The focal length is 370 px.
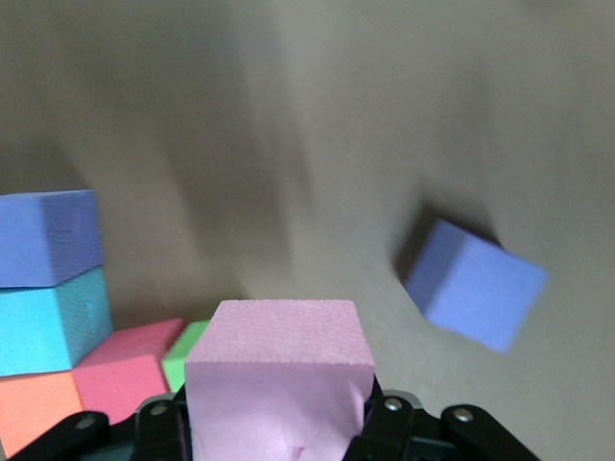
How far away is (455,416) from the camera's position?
0.105m

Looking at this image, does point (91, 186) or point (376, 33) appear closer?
point (376, 33)

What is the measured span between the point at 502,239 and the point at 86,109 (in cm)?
33.3

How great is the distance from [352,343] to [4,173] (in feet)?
1.004

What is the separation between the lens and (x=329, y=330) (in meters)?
0.140

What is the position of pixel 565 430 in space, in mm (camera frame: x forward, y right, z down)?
(319, 222, 172)

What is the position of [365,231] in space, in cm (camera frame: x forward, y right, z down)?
(29.0, 4.3, 0.0)

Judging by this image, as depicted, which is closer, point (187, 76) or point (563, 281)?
point (187, 76)

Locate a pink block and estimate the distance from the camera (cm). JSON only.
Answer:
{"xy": [280, 370], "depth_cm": 11.5}

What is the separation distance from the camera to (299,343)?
129 millimetres

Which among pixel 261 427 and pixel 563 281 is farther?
pixel 563 281

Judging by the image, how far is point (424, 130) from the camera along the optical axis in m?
0.276

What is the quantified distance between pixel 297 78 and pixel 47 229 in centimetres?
19.6

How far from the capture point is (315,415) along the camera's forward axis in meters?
0.117

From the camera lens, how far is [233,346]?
0.408 ft

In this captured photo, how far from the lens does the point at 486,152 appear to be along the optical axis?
27.8 centimetres

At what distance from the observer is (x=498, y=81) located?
0.269 metres

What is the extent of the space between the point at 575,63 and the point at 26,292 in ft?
1.345
